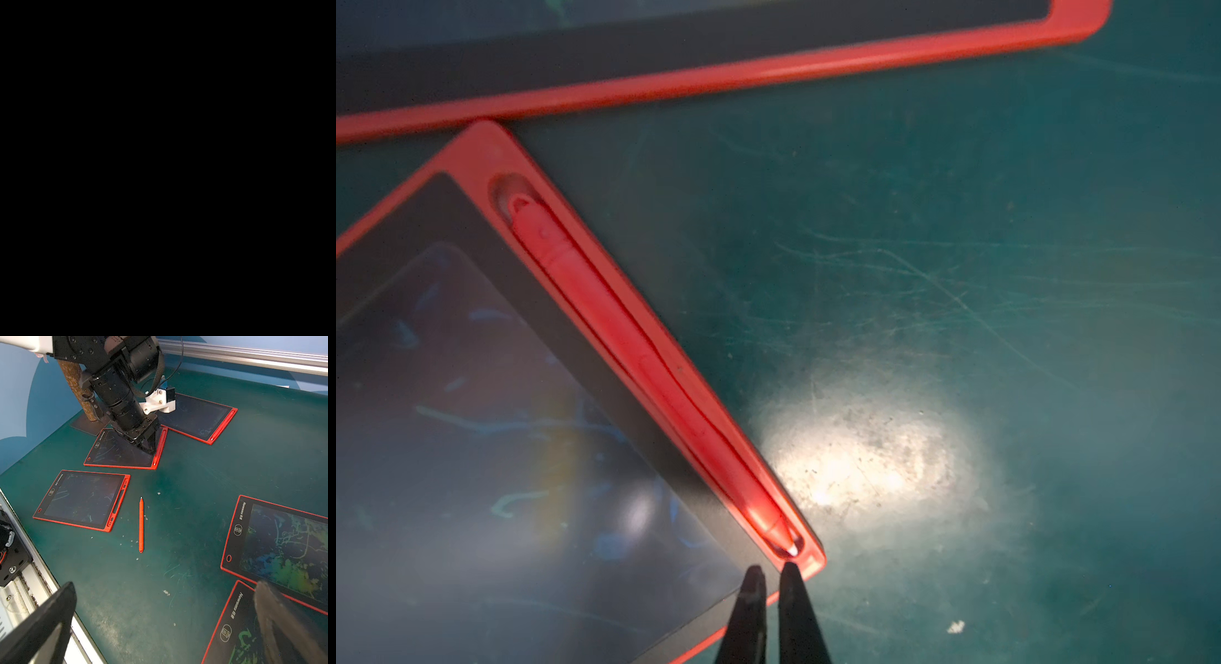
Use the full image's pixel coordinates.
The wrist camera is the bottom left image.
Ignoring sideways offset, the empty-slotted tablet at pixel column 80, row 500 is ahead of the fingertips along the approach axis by 336 mm.
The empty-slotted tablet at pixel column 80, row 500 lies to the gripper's left.
